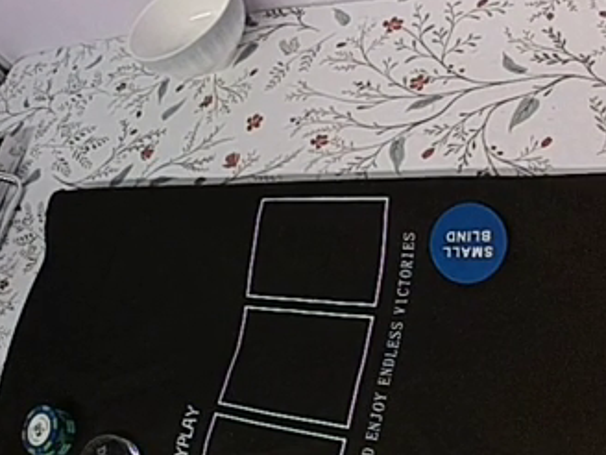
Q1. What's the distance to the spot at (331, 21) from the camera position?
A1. Close to 55.1 centimeters.

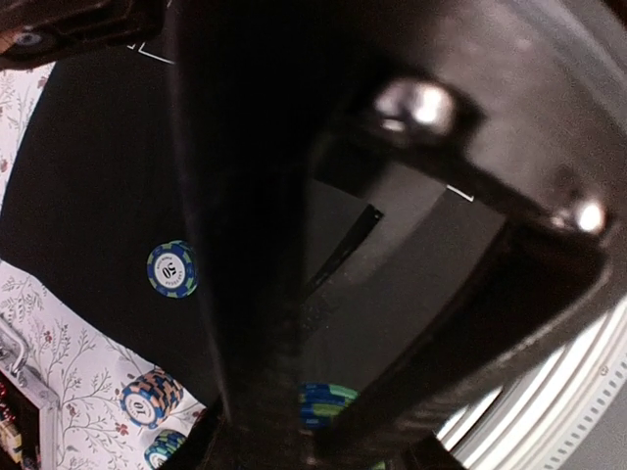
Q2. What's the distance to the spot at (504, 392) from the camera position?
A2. Close to 24.6 centimeters.

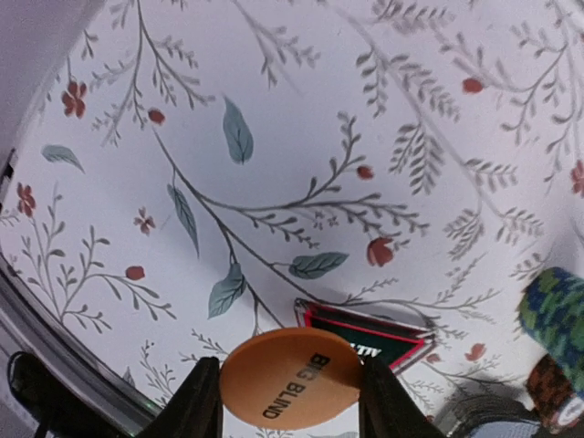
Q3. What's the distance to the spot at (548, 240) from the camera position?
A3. Close to 11.6 centimeters.

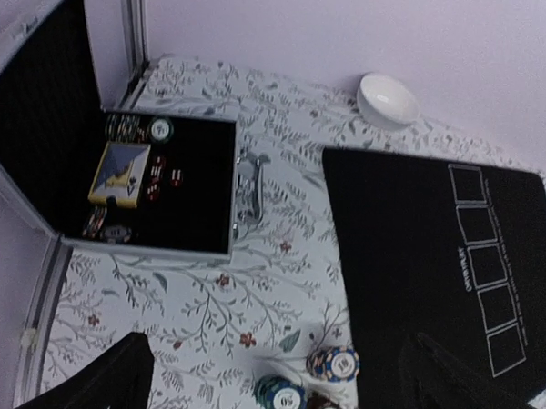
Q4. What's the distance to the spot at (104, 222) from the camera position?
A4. Close to 33.6 centimeters.

